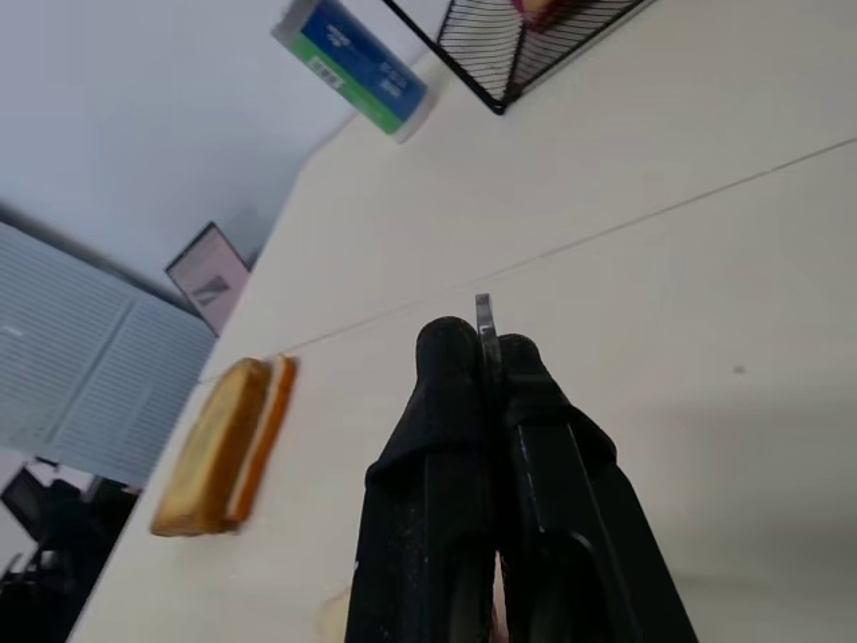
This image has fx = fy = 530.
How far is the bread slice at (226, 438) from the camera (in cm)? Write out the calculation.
Actual size ≈ 14.0 cm
Endpoints: (186, 535), (259, 362)
Size in the image = √((259 − 186)² + (535 − 362)²) = 188 px
Depth = focal length × actual size / size in the image = 530 × 14.0 / 188 = 39.5 cm
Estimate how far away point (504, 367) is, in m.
0.084
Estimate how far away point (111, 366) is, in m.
1.401
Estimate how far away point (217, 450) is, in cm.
39.1
